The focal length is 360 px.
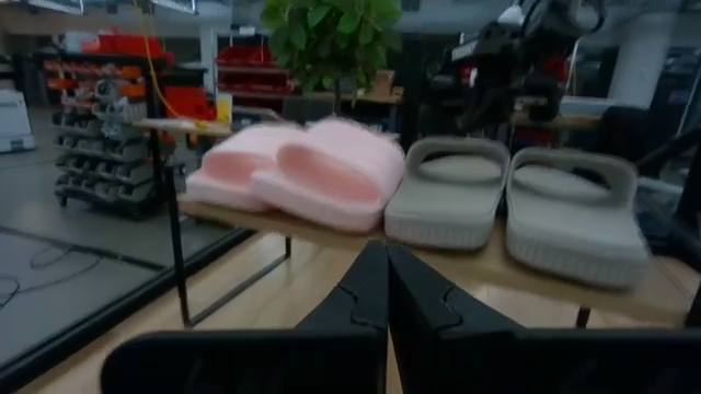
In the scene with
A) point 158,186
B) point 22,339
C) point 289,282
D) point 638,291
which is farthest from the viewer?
point 158,186

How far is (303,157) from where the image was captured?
0.911 ft

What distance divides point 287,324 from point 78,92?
135.26 inches

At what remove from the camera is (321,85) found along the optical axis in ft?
1.892

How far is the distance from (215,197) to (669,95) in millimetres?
4920

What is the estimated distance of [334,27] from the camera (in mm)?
494

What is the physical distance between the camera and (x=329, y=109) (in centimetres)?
298.1

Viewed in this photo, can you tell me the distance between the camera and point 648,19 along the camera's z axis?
3783 millimetres

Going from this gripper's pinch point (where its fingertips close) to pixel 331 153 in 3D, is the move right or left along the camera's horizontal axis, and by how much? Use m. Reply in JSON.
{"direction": "left", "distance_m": 0.027}

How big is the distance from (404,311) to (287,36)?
53.4 centimetres

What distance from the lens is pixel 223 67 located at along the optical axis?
18.153 feet

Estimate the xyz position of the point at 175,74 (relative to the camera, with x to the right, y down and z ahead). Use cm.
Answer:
(-146.8, -103.9, 291.7)

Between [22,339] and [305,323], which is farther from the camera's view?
[22,339]

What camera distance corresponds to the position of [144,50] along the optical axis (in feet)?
8.657

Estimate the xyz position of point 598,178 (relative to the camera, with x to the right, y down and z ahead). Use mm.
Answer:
(211, -18, 302)

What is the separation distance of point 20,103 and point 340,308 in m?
6.323

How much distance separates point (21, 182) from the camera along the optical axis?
3628mm

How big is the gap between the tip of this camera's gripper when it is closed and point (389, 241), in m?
0.155

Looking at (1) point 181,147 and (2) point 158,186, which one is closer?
(2) point 158,186

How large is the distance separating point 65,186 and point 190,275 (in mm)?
3510

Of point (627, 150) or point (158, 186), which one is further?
point (158, 186)

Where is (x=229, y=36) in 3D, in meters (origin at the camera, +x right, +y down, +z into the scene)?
(-1.902, -2.522, 5.428)

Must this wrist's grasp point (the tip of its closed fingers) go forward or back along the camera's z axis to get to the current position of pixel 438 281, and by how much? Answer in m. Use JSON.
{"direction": "back", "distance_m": 0.034}

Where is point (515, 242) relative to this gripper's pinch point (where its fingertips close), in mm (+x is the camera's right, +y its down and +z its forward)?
(96, 9, 121)

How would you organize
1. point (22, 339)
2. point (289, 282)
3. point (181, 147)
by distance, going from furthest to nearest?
point (181, 147), point (22, 339), point (289, 282)

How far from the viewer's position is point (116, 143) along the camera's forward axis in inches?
111.38

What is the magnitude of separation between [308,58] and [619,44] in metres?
4.847
